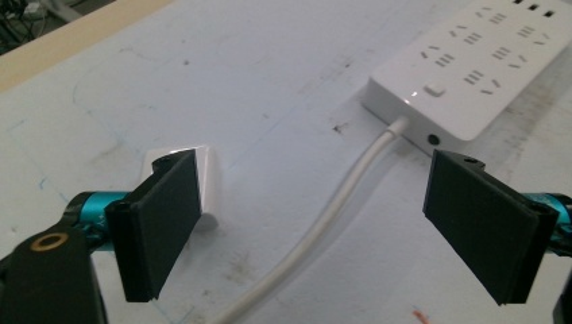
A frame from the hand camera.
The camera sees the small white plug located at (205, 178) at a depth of 0.188 m.
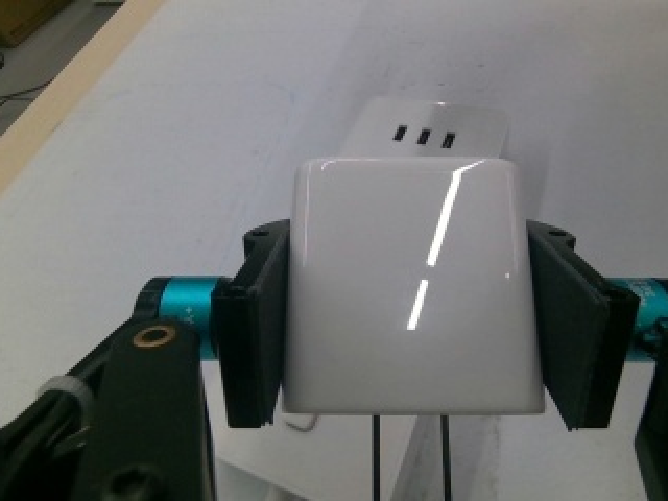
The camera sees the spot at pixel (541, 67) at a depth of 0.304 m.
